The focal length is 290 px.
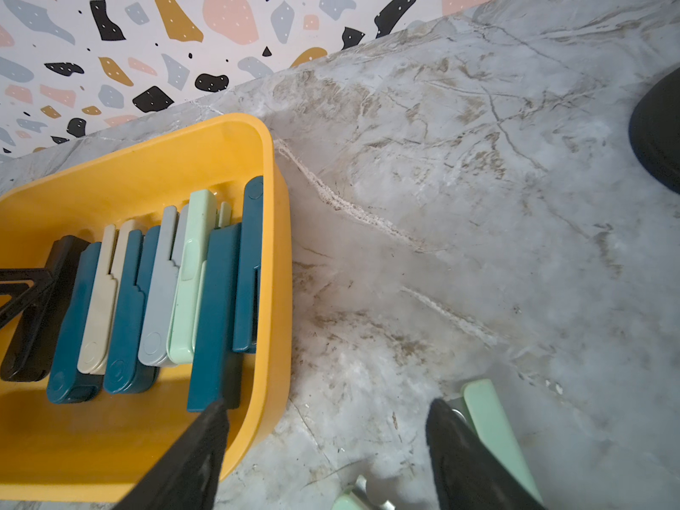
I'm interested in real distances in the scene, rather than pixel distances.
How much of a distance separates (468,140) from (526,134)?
4.3cm

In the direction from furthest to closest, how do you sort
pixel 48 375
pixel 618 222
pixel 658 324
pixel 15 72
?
pixel 15 72, pixel 48 375, pixel 618 222, pixel 658 324

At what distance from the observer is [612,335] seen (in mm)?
178

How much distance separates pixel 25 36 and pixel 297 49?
0.324 metres

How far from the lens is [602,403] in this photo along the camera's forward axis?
0.168 m

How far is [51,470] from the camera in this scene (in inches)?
7.00

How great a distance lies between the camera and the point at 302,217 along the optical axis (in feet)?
0.872

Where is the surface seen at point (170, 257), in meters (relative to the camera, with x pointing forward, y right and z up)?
(0.249, -0.152, -0.002)

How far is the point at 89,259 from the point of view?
0.915 feet

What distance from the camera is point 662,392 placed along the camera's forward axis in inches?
6.45

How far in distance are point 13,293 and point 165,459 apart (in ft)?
1.024

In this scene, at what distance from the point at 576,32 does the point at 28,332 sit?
559mm

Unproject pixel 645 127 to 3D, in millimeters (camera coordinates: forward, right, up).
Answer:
(206, 211, 82)

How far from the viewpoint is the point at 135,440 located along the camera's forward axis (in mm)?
214

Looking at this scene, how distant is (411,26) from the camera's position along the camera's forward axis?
0.337m

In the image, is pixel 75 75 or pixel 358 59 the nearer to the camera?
pixel 358 59

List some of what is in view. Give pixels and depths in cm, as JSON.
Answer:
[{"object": "marble tabletop", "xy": [454, 220], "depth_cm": 22.8}]

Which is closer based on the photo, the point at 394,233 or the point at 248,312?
the point at 248,312
